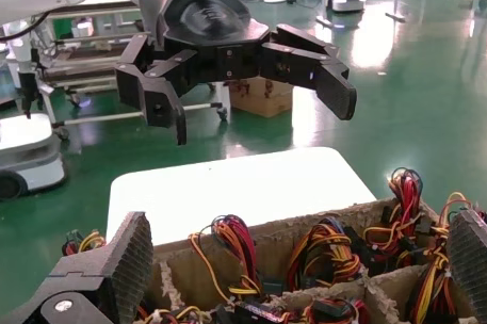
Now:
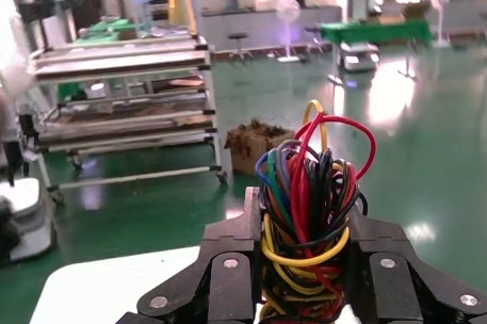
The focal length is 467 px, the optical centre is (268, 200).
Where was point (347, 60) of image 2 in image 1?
[335, 0]
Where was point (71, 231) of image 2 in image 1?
[79, 165]
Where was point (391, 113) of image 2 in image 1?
[378, 55]
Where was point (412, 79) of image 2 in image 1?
[399, 21]
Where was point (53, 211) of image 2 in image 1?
[60, 146]
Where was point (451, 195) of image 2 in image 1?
[439, 132]
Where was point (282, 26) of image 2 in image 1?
out of view
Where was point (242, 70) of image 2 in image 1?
hidden
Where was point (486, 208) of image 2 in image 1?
[471, 143]
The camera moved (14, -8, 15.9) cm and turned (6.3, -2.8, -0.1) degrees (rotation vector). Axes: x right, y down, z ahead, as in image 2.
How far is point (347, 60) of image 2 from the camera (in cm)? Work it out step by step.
Match in image 1: (335, 0)
Lens distortion: small
With the camera's turn undone = (335, 0) rotated by (-6.3, 2.8, 0.1) degrees = (356, 57)
Shift in x = 356 - 347 = 9 px, too small to triangulate
Depth by eye ≈ 594.6 cm
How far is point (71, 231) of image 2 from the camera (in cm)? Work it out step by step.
Match in image 1: (79, 165)
Lens distortion: small
With the camera's turn undone = (79, 165) rotated by (-6.3, 2.8, 0.1) degrees = (105, 216)
Shift in x = 105 - 71 = 34 px
Pixels from centre = 105 - 268 = -163 px
Depth = (focal length * move right - pixels from centre * move ahead) / shift = (467 * 14 - (-163) * 15.9) / 34 = (6538 - (-2591.7)) / 34 = 9129.7 / 34 = 268.5 cm
